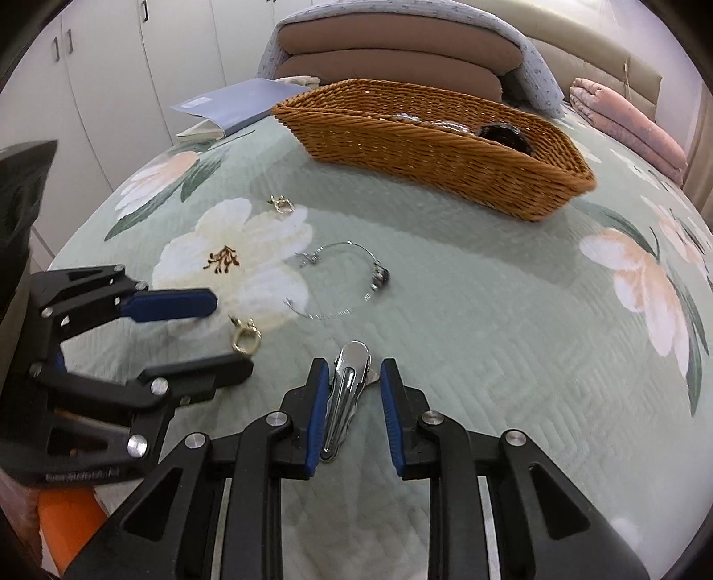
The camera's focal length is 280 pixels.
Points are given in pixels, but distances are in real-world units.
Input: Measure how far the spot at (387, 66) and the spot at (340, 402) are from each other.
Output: Approx. 28 in
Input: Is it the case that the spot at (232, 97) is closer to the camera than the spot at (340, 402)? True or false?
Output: False
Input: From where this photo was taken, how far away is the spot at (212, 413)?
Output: Approx. 4 in
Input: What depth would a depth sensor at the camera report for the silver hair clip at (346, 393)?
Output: Approx. 4 in
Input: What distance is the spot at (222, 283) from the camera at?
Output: Approx. 6 in
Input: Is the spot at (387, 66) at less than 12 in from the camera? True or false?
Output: False
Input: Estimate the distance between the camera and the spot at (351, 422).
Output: Approx. 4 in
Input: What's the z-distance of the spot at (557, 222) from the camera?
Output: Approx. 7 in
